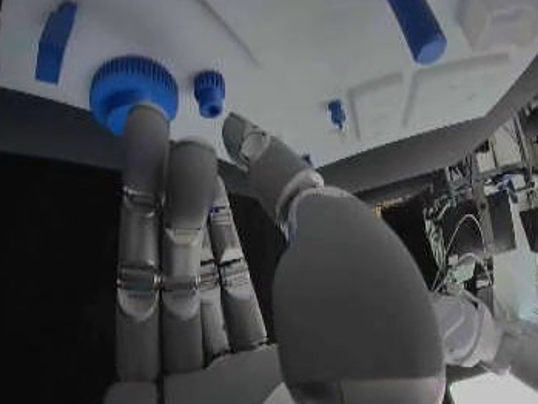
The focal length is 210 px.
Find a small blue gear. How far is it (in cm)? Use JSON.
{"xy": [211, 90], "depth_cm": 11.9}
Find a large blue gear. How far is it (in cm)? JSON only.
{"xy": [133, 93], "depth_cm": 9.9}
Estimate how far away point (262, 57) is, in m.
0.116
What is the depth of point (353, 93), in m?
0.162
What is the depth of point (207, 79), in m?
0.119
